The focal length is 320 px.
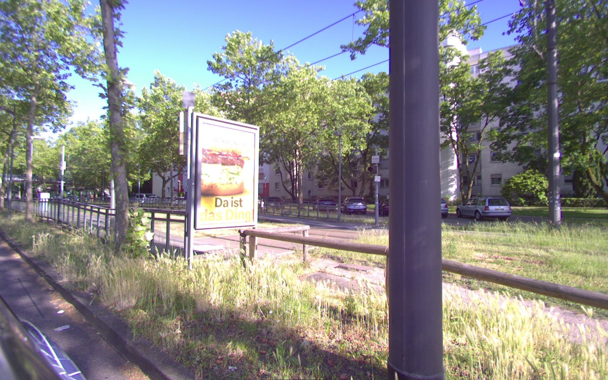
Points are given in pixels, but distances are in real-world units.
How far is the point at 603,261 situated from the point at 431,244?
320 cm

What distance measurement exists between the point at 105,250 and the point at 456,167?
126 feet

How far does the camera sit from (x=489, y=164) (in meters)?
38.3

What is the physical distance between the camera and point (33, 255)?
7.11 meters

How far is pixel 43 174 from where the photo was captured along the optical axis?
7094 cm

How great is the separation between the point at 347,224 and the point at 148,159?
3973 cm

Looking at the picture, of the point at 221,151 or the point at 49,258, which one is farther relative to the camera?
the point at 49,258

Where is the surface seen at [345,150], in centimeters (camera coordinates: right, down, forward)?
(461, -372, 3167)

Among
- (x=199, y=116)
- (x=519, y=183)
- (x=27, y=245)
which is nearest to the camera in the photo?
(x=199, y=116)

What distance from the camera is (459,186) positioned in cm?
3869

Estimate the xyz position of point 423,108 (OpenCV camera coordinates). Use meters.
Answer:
(0.76, -0.48, 1.94)

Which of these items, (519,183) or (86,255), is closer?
(86,255)

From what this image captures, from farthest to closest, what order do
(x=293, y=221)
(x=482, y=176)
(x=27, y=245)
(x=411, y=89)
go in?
(x=482, y=176) > (x=293, y=221) > (x=27, y=245) > (x=411, y=89)

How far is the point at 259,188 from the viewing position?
21.5 ft

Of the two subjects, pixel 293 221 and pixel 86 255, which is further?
pixel 293 221

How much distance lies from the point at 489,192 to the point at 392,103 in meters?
42.5

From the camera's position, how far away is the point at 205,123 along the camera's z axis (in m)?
5.48

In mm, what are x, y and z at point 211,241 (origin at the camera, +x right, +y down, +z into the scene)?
(-2662, 1551, 9553)

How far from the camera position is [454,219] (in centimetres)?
2168

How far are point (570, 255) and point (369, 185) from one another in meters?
41.6

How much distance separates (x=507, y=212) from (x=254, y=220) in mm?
18374

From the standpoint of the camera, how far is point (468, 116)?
94.8ft

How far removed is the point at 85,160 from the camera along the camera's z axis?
48.8 metres
